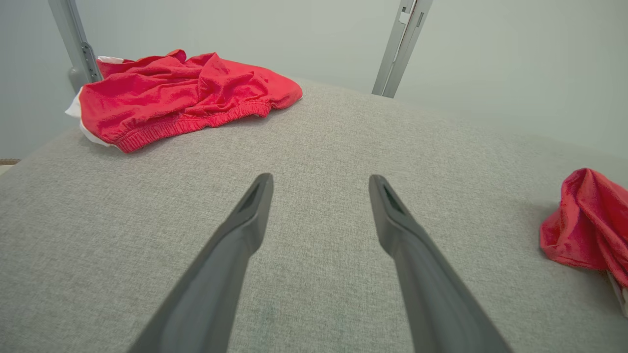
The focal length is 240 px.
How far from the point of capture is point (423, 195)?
0.248 meters

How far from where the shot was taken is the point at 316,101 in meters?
0.370

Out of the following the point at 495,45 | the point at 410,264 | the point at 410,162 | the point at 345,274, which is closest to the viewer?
the point at 410,264

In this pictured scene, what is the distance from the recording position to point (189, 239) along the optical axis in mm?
181

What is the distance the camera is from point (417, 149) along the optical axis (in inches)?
12.19

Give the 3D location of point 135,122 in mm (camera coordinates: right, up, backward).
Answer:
(-166, 44, -220)

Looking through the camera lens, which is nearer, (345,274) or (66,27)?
(345,274)

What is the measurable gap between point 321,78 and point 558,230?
67.6cm

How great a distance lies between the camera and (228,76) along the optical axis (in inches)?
12.12

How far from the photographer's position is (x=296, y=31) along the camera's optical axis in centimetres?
68.9

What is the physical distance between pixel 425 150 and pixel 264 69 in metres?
0.280

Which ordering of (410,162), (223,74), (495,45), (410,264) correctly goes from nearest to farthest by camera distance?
(410,264) < (410,162) < (223,74) < (495,45)

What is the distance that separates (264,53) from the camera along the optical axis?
741 mm

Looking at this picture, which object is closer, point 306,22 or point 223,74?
point 223,74

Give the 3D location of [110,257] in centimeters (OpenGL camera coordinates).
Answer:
(-14.3, -6.2, -16.3)

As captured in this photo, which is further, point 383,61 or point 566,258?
point 383,61

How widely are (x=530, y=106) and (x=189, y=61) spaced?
3.028 feet

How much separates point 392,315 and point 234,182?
0.550 feet

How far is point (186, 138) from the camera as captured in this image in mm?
260

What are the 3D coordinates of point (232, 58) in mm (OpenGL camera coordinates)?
(-259, 356, -765)

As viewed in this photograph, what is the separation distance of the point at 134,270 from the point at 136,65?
0.845ft

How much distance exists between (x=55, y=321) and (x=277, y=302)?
13.3cm

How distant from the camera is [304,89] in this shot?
400 millimetres
